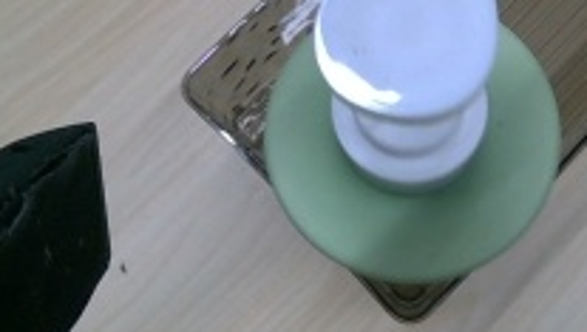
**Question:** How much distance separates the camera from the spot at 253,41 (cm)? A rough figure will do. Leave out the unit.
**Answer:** 31

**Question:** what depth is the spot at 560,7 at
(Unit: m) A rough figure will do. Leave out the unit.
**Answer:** 0.34

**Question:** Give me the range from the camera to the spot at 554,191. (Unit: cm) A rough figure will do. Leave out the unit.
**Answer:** 33

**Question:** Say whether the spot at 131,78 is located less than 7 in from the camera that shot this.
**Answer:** no

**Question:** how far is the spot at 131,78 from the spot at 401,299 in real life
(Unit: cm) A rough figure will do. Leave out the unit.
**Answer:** 22

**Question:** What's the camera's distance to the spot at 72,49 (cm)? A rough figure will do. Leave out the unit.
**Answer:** 39

